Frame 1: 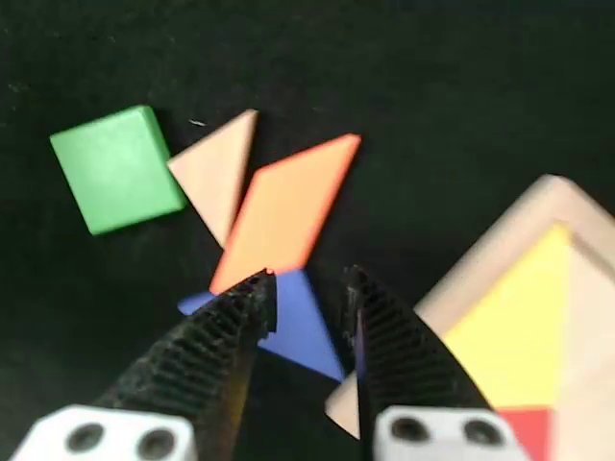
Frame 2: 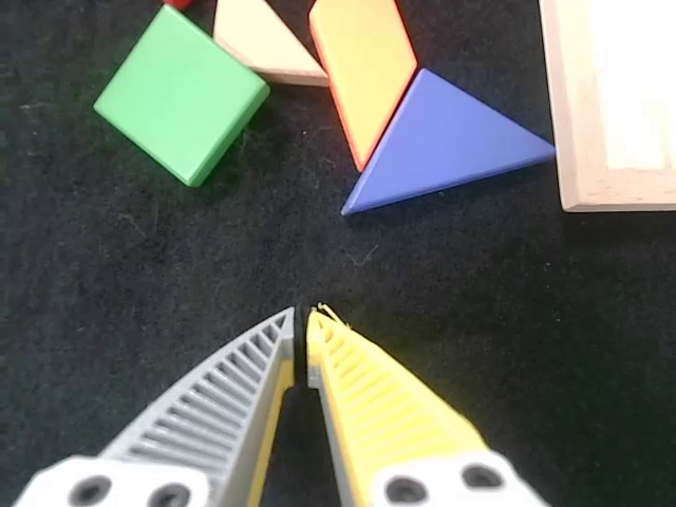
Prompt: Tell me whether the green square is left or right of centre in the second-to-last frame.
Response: left

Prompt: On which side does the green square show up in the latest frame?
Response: left

